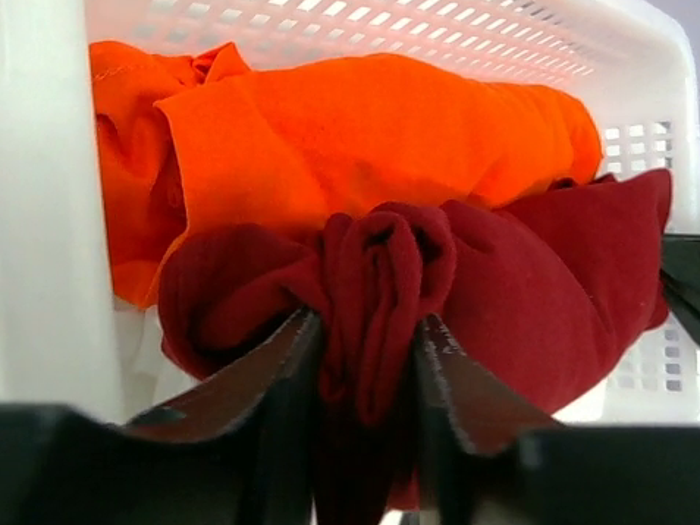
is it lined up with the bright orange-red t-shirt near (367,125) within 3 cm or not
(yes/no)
Yes.
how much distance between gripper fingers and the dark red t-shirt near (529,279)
Around 5.7 cm.
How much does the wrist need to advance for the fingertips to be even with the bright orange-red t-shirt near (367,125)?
Around 6.1 cm.
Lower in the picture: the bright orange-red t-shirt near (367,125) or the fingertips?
The fingertips.
